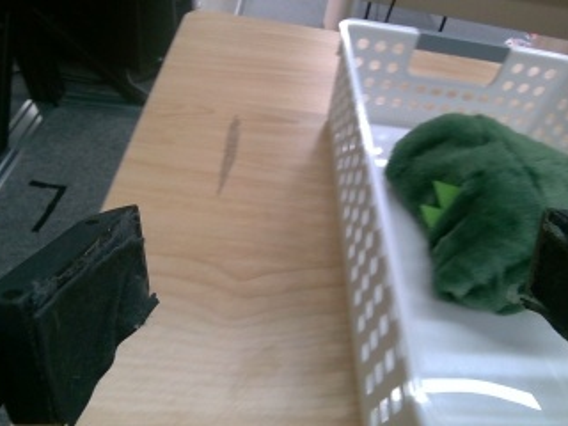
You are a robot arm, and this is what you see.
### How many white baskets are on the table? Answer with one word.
One

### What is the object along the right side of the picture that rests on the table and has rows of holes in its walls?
It is a white plastic basket.

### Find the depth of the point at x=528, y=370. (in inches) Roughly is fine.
about 8 inches

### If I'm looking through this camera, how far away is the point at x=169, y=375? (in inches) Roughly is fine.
about 7 inches

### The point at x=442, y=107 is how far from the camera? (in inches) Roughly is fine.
about 13 inches

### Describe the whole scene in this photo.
A white plastic basket with holes in its sides sits on a light wooden table, and a dark green fuzzy item with bright green spikes lies inside it. Black gripper fingers show at the left and right edges. Grey carpet with a dark mark on it is visible beside the table.

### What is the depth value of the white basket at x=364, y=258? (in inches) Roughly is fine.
about 8 inches

